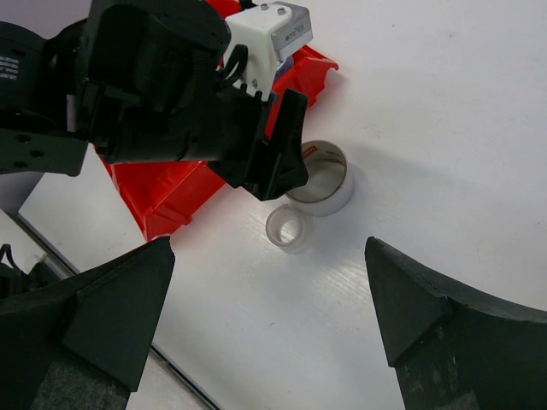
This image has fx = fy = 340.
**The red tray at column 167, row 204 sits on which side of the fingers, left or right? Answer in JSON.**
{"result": "left"}

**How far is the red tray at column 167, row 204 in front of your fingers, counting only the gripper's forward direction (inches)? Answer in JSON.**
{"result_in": 7.6}

